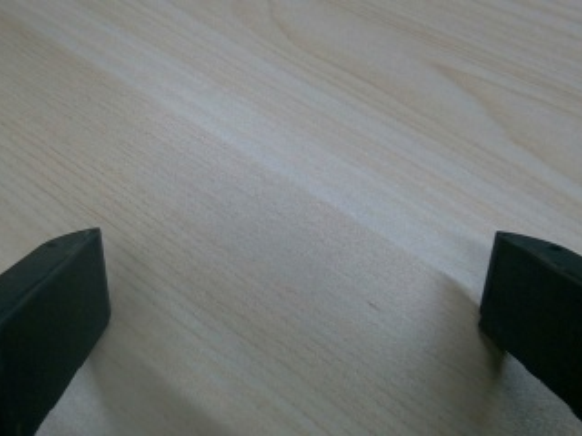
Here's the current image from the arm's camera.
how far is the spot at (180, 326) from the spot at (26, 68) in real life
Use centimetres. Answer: Roughly 10.8cm.
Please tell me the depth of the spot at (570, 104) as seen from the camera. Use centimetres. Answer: Roughly 13.7cm.
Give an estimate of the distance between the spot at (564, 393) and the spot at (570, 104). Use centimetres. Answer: Roughly 10.5cm.
